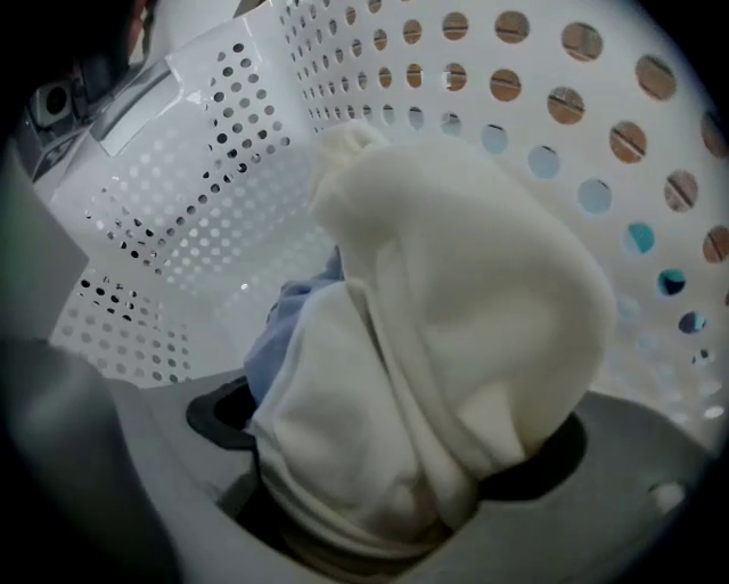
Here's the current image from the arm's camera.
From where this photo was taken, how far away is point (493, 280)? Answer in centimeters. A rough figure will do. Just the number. 6
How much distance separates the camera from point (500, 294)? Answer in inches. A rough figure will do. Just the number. 2
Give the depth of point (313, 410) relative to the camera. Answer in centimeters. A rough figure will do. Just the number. 6
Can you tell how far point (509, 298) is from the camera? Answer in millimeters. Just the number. 55
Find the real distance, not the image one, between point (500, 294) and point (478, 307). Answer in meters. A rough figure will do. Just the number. 0.01
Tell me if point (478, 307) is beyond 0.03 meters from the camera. yep
